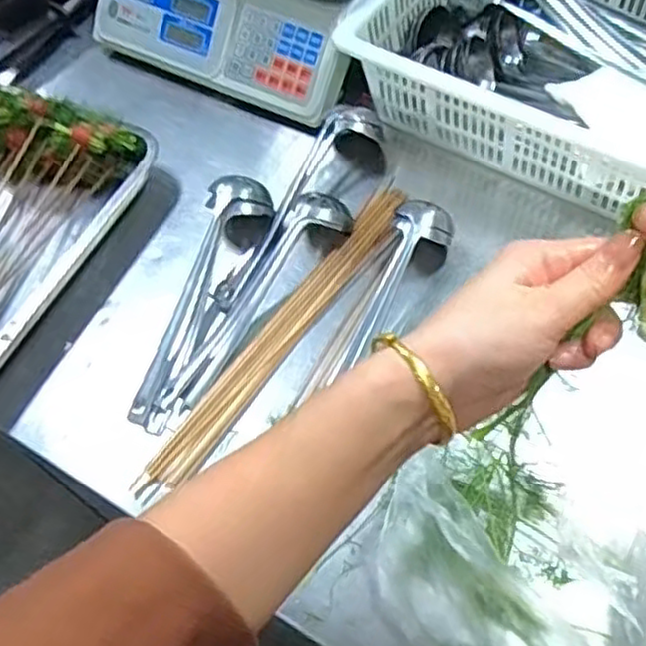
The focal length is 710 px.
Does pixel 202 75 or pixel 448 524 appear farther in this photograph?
pixel 202 75

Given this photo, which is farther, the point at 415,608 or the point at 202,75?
the point at 202,75

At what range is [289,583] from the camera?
0.30 m

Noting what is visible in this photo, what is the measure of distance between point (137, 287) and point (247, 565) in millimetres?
519

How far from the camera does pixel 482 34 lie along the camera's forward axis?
0.79 metres

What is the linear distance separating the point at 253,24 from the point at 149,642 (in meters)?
0.73

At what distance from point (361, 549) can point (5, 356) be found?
0.38m

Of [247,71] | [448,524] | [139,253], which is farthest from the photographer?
[247,71]

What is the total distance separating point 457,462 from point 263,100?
1.632 feet

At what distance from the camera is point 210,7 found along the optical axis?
0.86 meters

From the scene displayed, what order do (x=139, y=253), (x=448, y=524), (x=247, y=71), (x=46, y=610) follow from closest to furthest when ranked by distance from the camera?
(x=46, y=610) → (x=448, y=524) → (x=139, y=253) → (x=247, y=71)

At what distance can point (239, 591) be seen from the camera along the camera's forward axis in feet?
0.93

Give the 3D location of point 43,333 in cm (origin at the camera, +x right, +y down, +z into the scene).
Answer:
(-27.4, 1.3, 73.0)

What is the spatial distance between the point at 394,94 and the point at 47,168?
0.38 metres

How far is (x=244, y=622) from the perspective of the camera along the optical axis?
0.29 metres

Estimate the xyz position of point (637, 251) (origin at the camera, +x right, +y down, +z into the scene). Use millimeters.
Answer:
(141, -31, 307)

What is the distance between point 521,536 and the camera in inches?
21.94

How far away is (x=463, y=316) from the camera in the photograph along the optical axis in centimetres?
29.9

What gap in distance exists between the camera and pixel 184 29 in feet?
2.91

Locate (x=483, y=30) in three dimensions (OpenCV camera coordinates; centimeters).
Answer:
(18.2, -32.6, 80.4)

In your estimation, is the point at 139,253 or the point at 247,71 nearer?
the point at 139,253

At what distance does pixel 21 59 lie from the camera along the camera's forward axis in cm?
94.4

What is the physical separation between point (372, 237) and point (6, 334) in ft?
1.20
